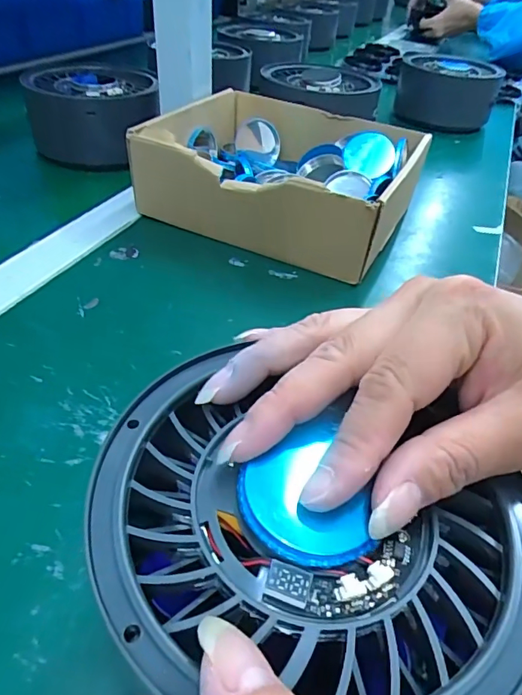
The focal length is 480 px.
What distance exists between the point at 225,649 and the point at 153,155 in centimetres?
35.4

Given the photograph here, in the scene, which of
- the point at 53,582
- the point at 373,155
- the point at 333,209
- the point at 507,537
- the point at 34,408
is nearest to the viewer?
the point at 507,537

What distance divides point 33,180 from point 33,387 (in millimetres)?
339

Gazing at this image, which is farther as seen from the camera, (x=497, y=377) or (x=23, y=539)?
(x=23, y=539)

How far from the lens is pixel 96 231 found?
1.270 ft

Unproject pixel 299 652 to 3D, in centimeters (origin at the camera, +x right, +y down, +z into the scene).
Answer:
(1.0, 7.7, 12.0)

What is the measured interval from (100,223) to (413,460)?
0.338 m

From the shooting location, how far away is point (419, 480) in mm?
142

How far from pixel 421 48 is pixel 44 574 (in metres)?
1.433

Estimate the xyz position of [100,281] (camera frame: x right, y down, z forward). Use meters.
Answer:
(-0.115, -0.047, 0.341)

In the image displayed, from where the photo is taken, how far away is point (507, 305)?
0.151m

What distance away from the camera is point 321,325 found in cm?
18.1

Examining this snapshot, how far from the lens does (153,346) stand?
29.7 cm

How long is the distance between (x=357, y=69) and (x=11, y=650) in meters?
0.971

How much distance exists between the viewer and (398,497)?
13.9 centimetres

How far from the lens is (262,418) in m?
0.155

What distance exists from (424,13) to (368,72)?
0.540m

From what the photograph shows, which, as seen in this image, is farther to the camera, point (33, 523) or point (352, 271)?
point (352, 271)

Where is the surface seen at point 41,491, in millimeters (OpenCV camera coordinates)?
(-101, 66, 219)

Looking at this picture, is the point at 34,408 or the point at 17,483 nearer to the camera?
the point at 17,483

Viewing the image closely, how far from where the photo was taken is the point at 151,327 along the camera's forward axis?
1.013 ft

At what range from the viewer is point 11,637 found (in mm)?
175

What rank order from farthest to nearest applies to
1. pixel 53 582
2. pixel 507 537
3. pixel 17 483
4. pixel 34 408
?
pixel 34 408 > pixel 17 483 > pixel 53 582 > pixel 507 537
